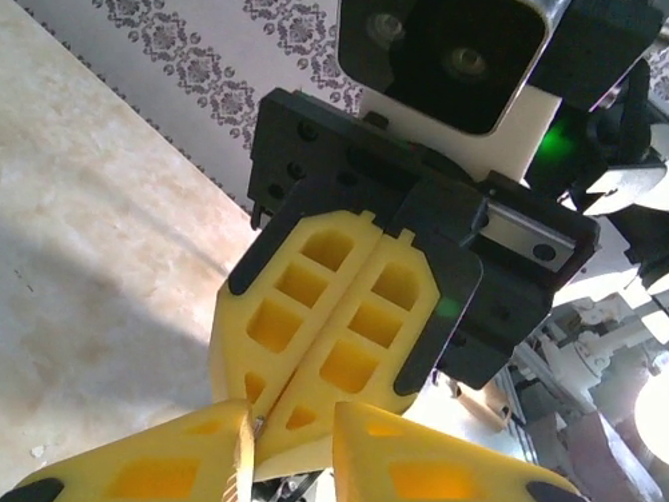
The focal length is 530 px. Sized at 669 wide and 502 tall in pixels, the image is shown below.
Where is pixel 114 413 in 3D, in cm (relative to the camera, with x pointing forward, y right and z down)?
(36.6, -15.8, 11.6)

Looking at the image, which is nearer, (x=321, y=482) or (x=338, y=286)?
(x=338, y=286)

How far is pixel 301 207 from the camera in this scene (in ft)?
0.442

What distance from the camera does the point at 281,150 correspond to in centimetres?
15.9

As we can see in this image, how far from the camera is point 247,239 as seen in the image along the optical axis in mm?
654

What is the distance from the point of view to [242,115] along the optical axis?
27.39 inches

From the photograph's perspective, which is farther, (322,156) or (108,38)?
(108,38)

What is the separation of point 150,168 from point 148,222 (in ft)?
0.288

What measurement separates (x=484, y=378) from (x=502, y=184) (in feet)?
0.208

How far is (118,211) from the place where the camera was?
0.497m

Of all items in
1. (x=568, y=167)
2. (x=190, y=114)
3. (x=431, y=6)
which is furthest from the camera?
(x=190, y=114)

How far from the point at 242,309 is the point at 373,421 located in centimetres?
4.8

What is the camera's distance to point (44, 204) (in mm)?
428

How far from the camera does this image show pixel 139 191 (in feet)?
1.776

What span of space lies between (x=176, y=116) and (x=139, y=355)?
39.5 cm

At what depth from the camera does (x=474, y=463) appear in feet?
0.236

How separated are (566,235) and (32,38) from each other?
0.618 meters

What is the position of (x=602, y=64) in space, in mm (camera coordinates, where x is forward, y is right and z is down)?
(108, 53, -37)

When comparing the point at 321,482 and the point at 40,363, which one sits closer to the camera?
the point at 40,363

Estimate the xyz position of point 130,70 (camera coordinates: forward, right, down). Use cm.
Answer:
(66.8, -27.1, -24.0)

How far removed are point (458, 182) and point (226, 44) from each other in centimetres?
58.7

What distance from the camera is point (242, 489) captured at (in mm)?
81

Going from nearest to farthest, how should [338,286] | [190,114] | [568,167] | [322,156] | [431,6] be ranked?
[431,6] → [338,286] → [322,156] → [568,167] → [190,114]
